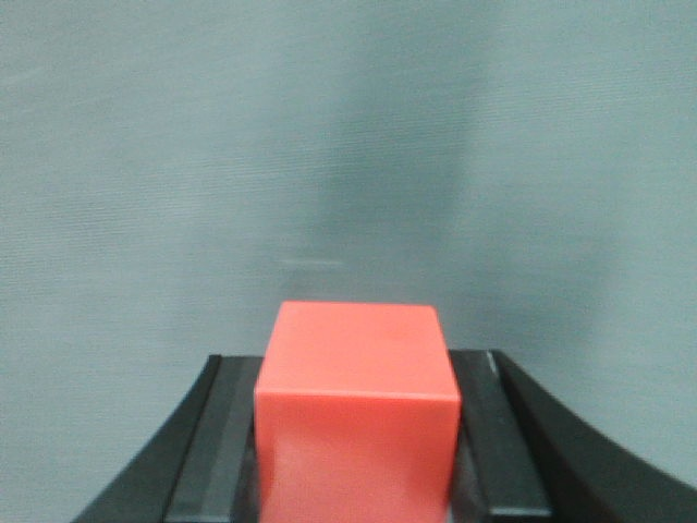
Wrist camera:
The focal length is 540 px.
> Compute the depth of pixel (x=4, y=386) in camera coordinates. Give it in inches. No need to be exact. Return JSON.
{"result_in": 9}
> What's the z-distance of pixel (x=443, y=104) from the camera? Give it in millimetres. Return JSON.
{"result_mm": 200}
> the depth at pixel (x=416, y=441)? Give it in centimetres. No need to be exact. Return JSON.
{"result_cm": 9}
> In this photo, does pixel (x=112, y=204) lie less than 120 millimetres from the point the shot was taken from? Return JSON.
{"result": false}
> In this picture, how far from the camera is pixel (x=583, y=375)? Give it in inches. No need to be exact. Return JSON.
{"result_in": 8}
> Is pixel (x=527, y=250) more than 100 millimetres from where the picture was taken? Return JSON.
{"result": true}
